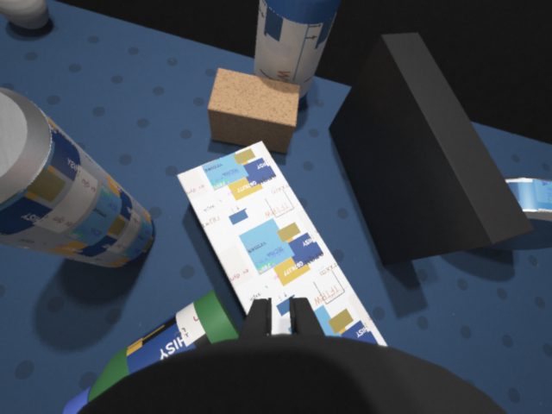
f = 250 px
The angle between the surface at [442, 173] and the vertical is 0°.
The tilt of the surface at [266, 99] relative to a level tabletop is 0°.
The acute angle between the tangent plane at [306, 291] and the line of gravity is 90°.
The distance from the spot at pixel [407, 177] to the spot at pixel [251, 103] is 13.7 centimetres.
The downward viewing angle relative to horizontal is 69°.
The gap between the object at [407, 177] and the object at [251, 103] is 4.3 centimetres.
